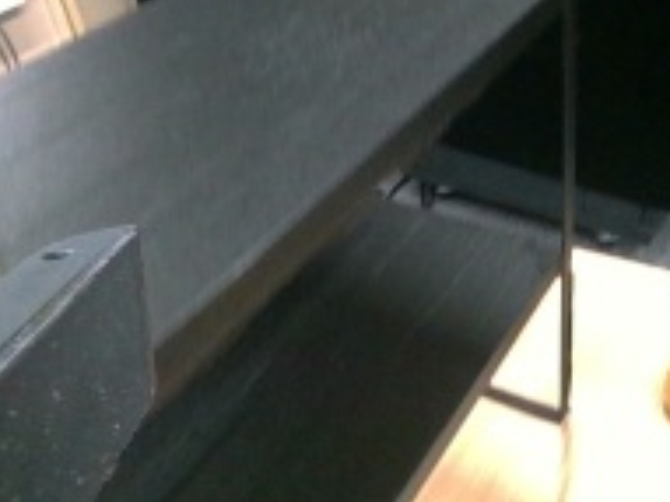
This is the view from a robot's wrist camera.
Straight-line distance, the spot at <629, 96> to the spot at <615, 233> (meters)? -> 0.256
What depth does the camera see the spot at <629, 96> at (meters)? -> 1.235
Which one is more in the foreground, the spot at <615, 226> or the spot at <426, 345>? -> spot at <426, 345>
